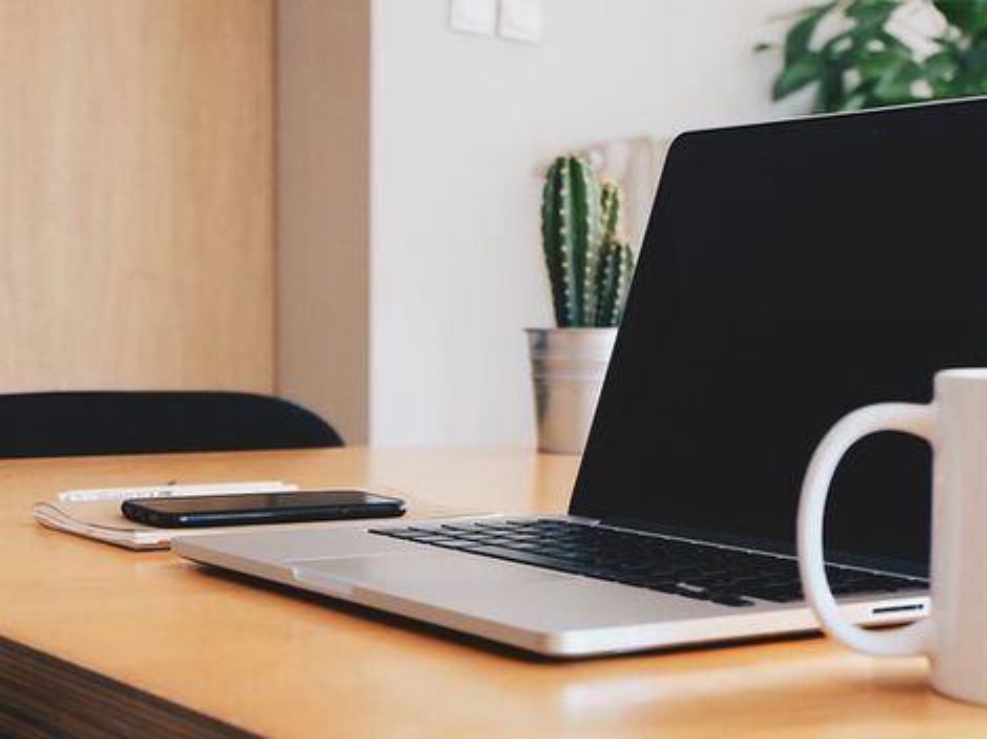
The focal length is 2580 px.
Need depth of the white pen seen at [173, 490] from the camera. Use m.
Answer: approximately 1.29 m
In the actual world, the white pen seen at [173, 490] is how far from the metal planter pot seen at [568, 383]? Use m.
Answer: approximately 0.52 m
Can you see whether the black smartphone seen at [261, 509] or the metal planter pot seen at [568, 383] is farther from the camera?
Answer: the metal planter pot
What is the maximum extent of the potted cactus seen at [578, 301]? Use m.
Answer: approximately 0.20 m
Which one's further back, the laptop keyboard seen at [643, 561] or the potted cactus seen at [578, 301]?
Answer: the potted cactus
